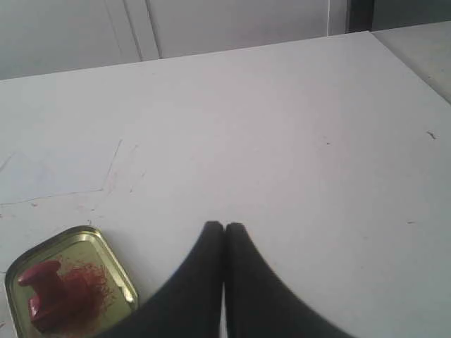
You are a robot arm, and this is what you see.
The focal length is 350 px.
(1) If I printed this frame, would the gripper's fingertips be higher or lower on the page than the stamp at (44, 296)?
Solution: In the frame, the gripper's fingertips appear higher than the stamp at (44, 296).
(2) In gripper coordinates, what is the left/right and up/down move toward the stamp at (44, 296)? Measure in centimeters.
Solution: It's 13 cm to the left and 12 cm down in the gripper's frame.
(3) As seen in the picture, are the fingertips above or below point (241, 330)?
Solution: The fingertips appear above point (241, 330) in the picture.
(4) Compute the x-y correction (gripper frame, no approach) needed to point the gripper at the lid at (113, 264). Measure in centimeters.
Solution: In the gripper frame, pointing the fingers straight at the lid at (113, 264) calls for a shift of 10 cm to the left and 13 cm down.
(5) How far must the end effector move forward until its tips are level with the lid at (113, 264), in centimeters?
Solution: 16 cm in the pointing direction.
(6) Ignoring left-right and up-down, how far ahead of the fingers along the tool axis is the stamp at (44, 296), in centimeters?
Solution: Around 11 cm forward.
